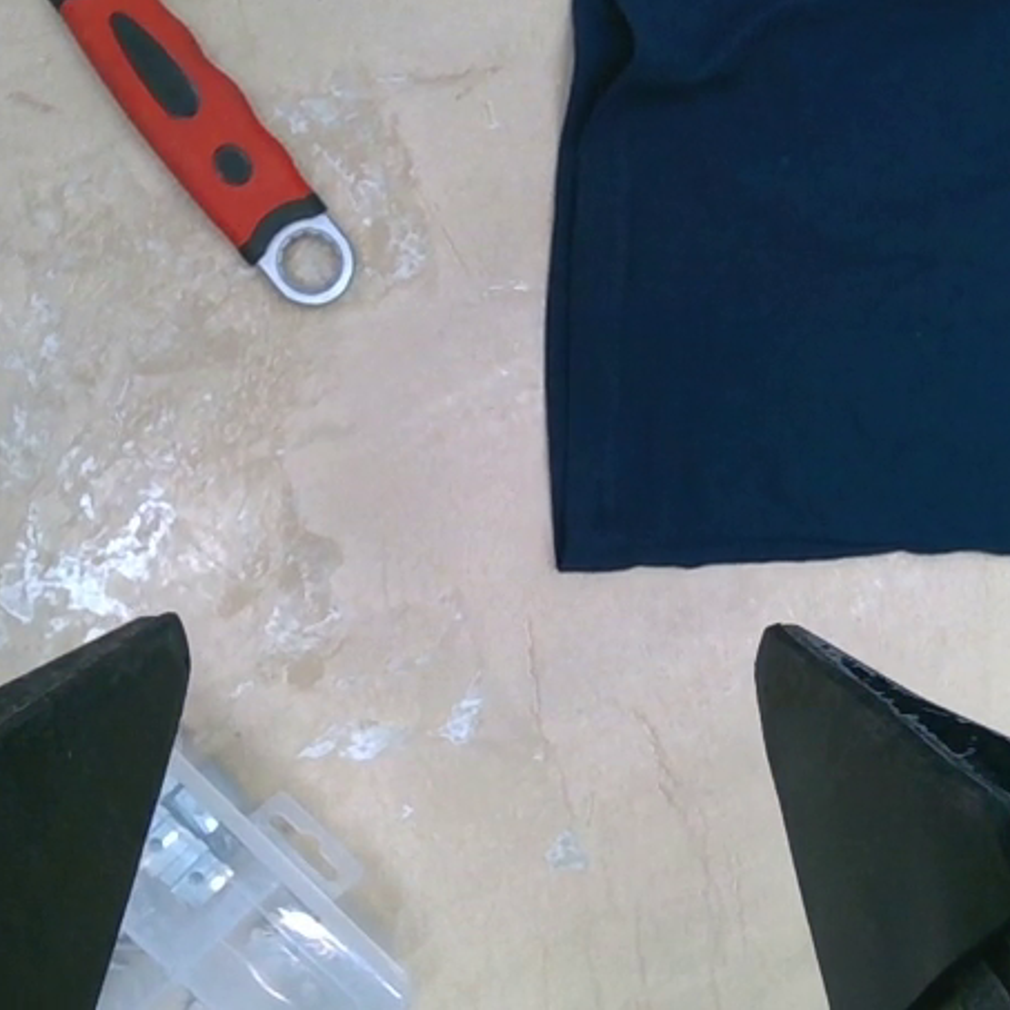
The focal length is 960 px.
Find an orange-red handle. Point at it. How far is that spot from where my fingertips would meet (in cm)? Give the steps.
Where the fingertips would meet: pixel (470, 639), depth ≈ 14.8 cm
Orange-red handle: pixel (196, 123), depth ≈ 32.2 cm
Ahead = object depth − fingertip depth = 32.2 − 14.8 = 17.4 cm
Right of the fingertips ≈ -10.1 cm
Down from the fingertips ≈ -14.4 cm
Distance = √(ahead² + right² + down²) = √(17.4² + (-10.1)² + (-14.4)²) = 24.7 cm
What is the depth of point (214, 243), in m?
0.34
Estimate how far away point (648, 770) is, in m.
0.38
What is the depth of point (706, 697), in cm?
38.5
